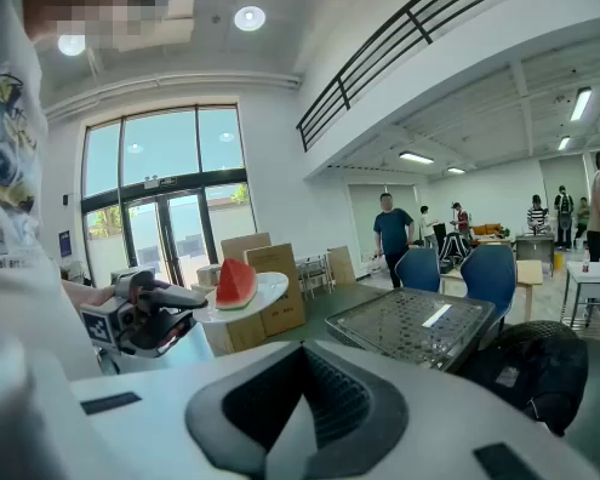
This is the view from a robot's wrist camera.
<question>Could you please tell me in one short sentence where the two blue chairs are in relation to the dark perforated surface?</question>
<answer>The two blue chairs are next to the dark perforated surface.</answer>
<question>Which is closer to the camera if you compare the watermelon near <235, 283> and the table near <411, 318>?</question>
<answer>The watermelon</answer>
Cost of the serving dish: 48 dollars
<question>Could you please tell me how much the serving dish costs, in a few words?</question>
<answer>48 dollars</answer>
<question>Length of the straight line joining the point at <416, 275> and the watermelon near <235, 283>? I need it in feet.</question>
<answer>5.3 feet</answer>
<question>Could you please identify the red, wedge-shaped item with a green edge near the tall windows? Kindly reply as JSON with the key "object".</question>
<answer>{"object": "watermelon slice"}</answer>
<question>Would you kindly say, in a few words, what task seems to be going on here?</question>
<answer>Handling a plate of watermelon</answer>
